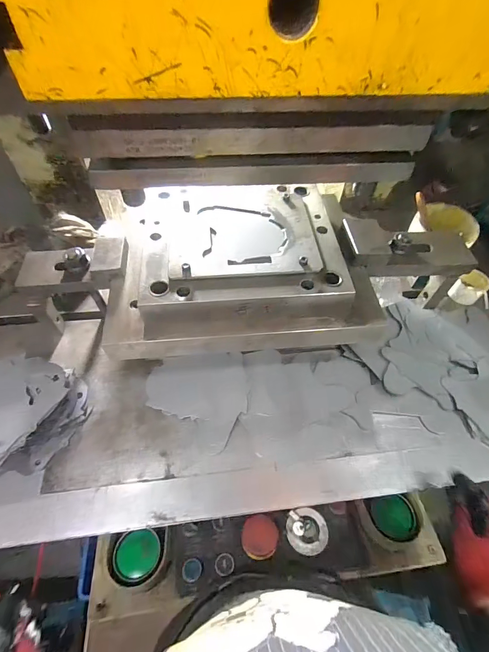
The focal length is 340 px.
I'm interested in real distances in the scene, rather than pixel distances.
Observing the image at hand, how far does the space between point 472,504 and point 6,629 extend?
60.4 cm

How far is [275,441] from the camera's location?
0.57 m

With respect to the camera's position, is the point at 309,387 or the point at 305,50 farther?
the point at 309,387

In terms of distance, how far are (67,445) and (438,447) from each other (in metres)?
0.62

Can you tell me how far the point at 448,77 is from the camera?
19.1 cm

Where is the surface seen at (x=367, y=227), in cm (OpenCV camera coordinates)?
(22.4, -18.0, 61.5)

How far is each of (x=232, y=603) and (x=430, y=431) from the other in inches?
16.61

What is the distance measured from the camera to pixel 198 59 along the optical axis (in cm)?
17.2

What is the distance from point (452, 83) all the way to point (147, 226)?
18.88 inches

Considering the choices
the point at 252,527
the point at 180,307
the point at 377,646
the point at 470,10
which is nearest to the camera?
the point at 470,10

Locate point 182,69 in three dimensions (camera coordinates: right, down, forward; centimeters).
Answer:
(-3.2, -13.3, 17.5)

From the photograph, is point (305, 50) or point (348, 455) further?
point (348, 455)

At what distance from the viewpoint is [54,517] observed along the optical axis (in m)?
0.50

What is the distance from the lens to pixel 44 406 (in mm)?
527

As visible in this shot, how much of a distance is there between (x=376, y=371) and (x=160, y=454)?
0.41 meters

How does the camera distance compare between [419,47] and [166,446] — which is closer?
[419,47]

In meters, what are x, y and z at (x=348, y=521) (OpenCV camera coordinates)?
(0.175, 0.331, 0.576)

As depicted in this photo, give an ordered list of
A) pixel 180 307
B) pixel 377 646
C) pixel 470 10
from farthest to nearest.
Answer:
pixel 180 307 → pixel 377 646 → pixel 470 10

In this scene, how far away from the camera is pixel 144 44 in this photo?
0.17 m

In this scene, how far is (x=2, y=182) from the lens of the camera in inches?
43.20

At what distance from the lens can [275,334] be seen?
54.0 cm

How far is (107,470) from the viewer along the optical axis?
21.36 inches

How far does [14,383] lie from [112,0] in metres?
0.53
